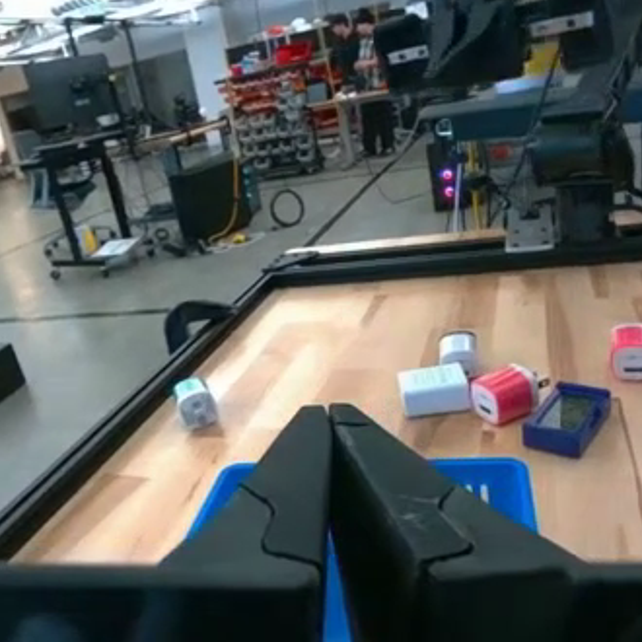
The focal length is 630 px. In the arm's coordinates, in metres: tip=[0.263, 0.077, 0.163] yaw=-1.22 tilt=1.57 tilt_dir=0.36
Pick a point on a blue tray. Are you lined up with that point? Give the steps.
Blue tray: pixel (495, 477)
Going straight down, the gripper lands: below the picture
Gap right in the picture ≈ 0.068 m
Gap up in the picture ≈ 0.156 m
Picture right, in the arm's axes = (cos(yaw), sin(yaw)) = (cos(-1.22), sin(-1.22)) = (0.344, -0.939)
Picture up, in the arm's axes = (-sin(yaw), cos(yaw)) = (0.939, 0.344)
Move = gap right · picture right + gap up · picture up = 0.068 · (0.344, -0.939) + 0.156 · (0.939, 0.344) = (0.170, -0.010) m
New position = tip + move = (0.263, 0.077) + (0.170, -0.010) = (0.433, 0.067) m
Length of the move = √(0.170² + (-0.010)²) = 0.170 m
Lined up (within 0.02 m)? 0.170 ≥ 0.02, so no
